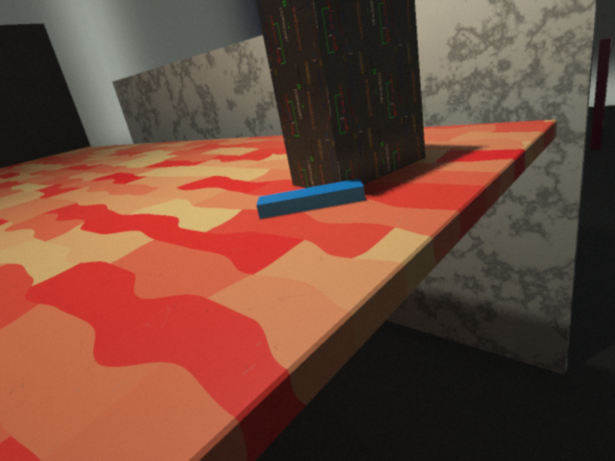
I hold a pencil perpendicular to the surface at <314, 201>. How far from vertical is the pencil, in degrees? 90°
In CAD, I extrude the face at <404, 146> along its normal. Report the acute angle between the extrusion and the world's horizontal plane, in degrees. 0°
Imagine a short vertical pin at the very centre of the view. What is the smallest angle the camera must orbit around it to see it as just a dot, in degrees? 68°
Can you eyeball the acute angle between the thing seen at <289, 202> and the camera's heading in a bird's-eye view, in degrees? 87°
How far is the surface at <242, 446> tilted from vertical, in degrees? 0°
